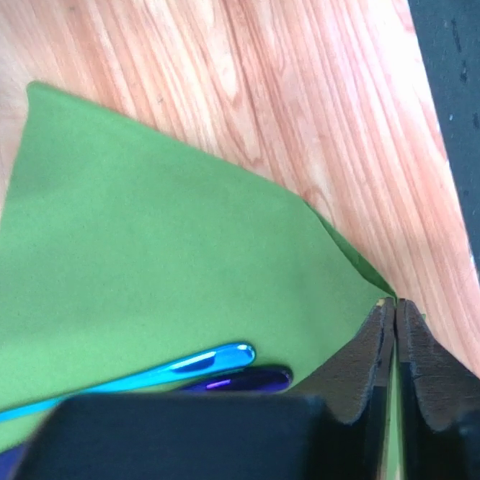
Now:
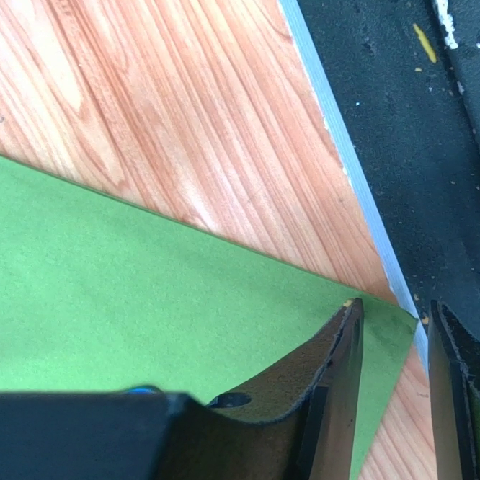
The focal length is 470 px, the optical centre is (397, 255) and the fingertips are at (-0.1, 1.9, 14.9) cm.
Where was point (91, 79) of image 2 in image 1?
[249, 75]
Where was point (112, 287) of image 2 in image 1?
[230, 248]
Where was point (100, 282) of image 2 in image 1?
[219, 243]
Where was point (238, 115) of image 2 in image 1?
[369, 114]
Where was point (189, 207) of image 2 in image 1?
[313, 184]
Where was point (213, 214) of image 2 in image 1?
[333, 191]
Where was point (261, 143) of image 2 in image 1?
[384, 137]
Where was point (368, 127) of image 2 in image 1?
[457, 136]
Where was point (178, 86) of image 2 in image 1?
[323, 87]
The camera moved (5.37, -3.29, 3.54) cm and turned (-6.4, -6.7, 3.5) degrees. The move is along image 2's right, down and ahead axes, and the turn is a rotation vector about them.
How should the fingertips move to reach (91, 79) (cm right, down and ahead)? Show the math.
Same point in image 1: (249, 75)
Lens distortion: small
With the camera's turn undone = (249, 75) rotated by (6.4, 6.7, -3.5) degrees = (289, 27)
Disparity in x = 289 - 91 = 198 px
Pixels from centre = 289 - 397 = -108 px
Depth = (focal length · move right - pixels from centre · move ahead) / disparity = (470 · 5.37 - (-108) · 3.54) / 198 = (2523.9 - (-382.32)) / 198 = 2906.22 / 198 = 14.7 cm
Right of the camera ≈ -9.8 cm
Down from the camera ≈ -5.5 cm
From the fingertips = (right, down, depth) - fingertips = (-9.8, -5.5, 14.7) - (-0.1, 1.9, 14.9) = (-9.7, -7.4, -0.2) cm
Between the fingers? no
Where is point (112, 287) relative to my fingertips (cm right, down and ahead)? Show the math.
Same point in image 1: (230, 248)
Lens distortion: small
With the camera's turn undone = (230, 248) rotated by (6.4, 6.7, -3.5) degrees = (287, 205)
Disparity in x = 287 - 112 = 175 px
Pixels from centre = 287 - 397 = -110 px
Depth = (focal length · move right - pixels from centre · move ahead) / disparity = (470 · 5.37 - (-110) · 3.54) / 175 = (2523.9 - (-389.4)) / 175 = 2913.3 / 175 = 16.6 cm
Right of the camera = (x - centre x) · depth / focal length = (112 - 397) · 16.6 / 470 = -10.1 cm
Down from the camera = (y - centre y) · depth / focal length = (287 - 255) · 16.6 / 470 = 1.1 cm
From the fingertips = (right, down, depth) - fingertips = (-10.1, 1.1, 16.6) - (-0.1, 1.9, 14.9) = (-10.0, -0.8, 1.7) cm
Between the fingers? no
